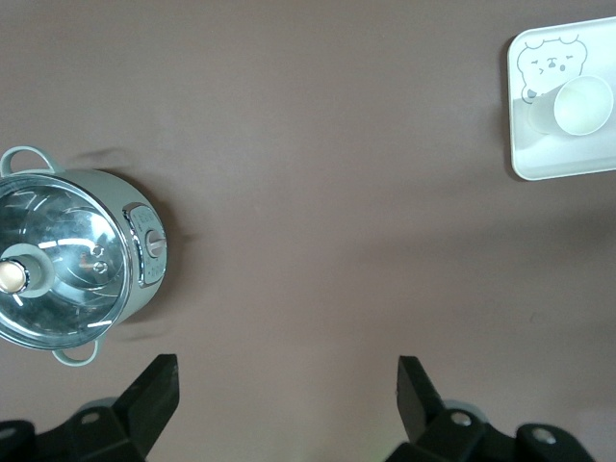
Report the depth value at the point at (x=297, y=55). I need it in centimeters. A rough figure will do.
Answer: 57 cm.
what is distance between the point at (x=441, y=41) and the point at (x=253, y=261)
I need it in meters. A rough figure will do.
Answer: 0.45 m.
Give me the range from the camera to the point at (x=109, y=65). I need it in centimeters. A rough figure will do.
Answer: 57 cm.
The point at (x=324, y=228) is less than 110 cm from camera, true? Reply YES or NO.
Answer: YES.
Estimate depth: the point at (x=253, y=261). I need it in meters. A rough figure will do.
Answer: 0.62 m.
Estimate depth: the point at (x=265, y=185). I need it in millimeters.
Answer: 601 mm.
